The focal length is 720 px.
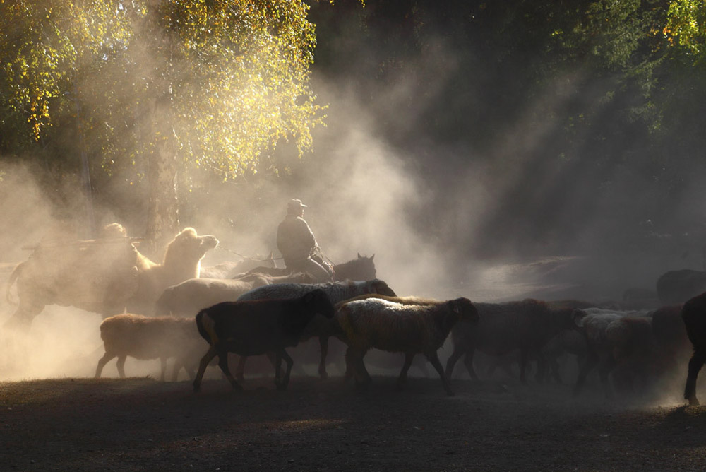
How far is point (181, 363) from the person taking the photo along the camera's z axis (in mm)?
11805

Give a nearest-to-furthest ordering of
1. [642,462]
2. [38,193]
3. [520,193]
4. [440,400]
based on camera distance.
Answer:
[642,462] → [440,400] → [38,193] → [520,193]

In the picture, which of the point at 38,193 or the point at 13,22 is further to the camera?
the point at 38,193

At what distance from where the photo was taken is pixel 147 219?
18.8 metres

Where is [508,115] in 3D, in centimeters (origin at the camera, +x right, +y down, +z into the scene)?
(793, -613, 3641)

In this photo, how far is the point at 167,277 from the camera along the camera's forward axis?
15.5m

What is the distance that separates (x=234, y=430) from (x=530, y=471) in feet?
9.83

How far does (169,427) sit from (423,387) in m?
4.08

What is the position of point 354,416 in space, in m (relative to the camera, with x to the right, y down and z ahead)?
(0.01, 2.04, 8.09)

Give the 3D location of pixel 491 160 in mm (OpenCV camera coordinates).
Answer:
(7288, -3987, 37562)

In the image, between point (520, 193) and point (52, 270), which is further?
point (520, 193)

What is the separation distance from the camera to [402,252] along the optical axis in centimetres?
3316

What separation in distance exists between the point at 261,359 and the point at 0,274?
12.2m

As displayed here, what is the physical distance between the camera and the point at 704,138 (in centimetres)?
2958

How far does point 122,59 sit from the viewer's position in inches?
674

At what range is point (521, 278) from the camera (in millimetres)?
28344

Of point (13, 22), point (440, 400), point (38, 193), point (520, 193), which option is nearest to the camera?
point (440, 400)

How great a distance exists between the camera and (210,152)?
1869 cm

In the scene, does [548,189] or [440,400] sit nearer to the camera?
[440,400]

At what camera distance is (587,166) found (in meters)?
42.2

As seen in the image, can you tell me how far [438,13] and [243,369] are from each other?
2776 centimetres

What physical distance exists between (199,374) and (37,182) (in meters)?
27.2

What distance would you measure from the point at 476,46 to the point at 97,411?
31.0 meters
